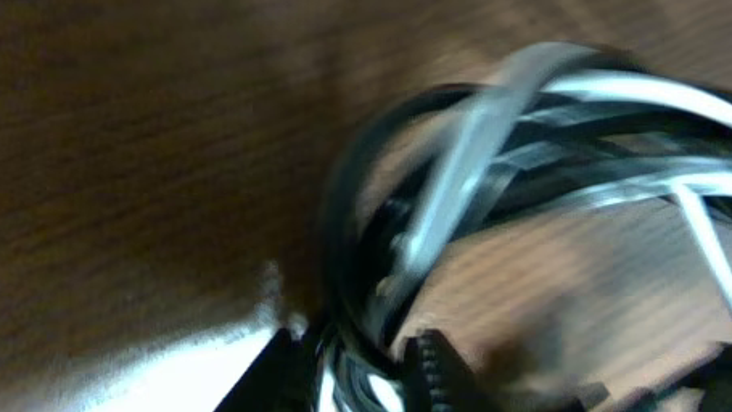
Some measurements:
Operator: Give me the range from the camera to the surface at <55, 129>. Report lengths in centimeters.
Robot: 8 centimeters.
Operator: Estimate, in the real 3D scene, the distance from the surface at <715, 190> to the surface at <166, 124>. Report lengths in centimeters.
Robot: 10 centimeters.
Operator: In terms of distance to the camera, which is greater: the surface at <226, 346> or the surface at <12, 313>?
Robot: The surface at <226, 346>.
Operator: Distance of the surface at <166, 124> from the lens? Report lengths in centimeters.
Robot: 9 centimeters.
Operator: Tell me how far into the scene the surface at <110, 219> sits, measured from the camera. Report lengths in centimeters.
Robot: 9 centimeters.
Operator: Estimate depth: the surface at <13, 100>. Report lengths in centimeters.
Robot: 8 centimeters.
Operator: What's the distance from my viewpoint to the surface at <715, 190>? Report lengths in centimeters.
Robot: 9 centimeters.
